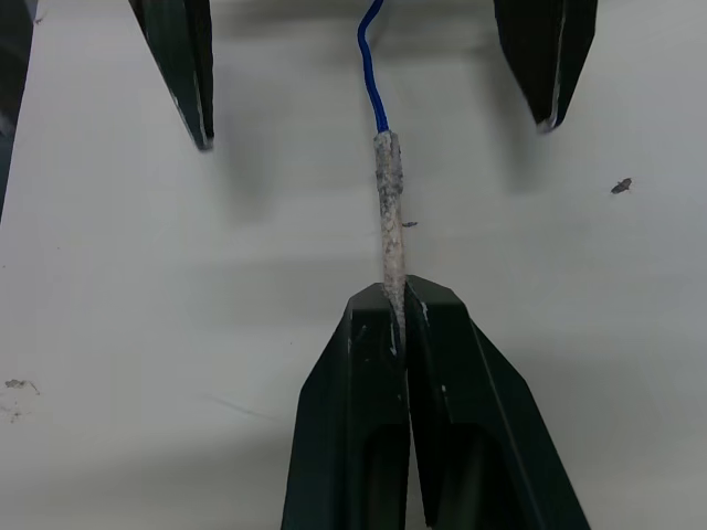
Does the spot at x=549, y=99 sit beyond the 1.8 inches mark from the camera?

yes

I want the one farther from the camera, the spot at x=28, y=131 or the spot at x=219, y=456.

spot at x=28, y=131

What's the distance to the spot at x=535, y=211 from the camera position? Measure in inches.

5

